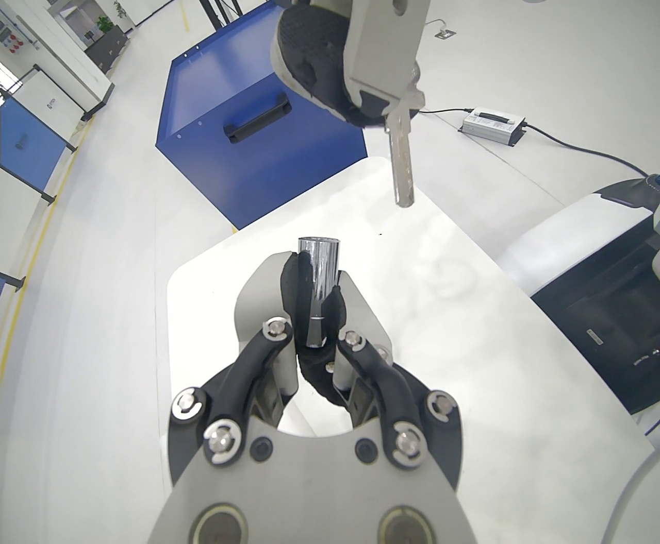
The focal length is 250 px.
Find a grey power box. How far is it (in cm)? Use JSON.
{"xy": [494, 125], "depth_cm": 115.5}
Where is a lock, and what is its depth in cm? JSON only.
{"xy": [320, 289], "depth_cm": 10.9}
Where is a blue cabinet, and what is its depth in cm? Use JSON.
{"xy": [247, 129], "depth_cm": 47.6}
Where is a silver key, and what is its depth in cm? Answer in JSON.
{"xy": [402, 159], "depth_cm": 9.1}
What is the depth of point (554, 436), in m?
0.25
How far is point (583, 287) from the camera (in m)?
0.58
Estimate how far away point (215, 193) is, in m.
0.59
